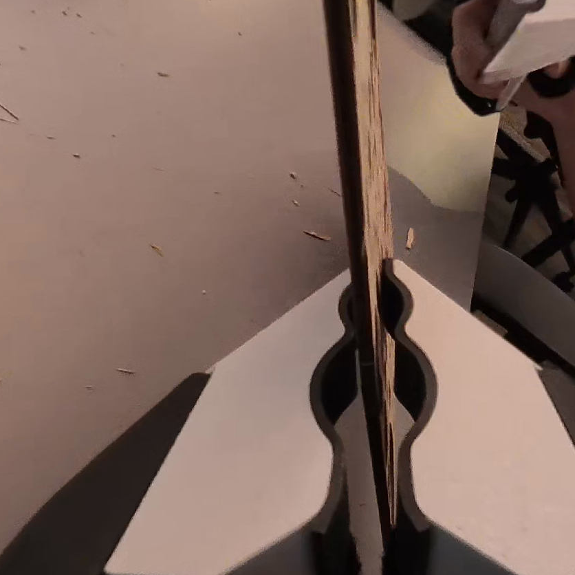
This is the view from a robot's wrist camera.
what is distance of the spot at (432, 267) to the camera
Tell me briefly.
=> About 291 millimeters.
Say which is more distant from the camera: the spot at (458, 103) or the spot at (37, 150). Tell me briefly.
=> The spot at (458, 103) is the more distant one.
Straight-line distance, the spot at (441, 143) to the spot at (382, 40)? Tell me briefly.
=> I get 86 millimeters.
Is the spot at (487, 558) further away from the camera than the spot at (382, 40)?
=> No
depth from camera for the spot at (181, 122)
Tell me briefly.
=> That's 251 millimeters.
Where along the depth axis is the spot at (441, 143), counting from the camera? Tell me briefly.
=> The depth is 361 millimeters.
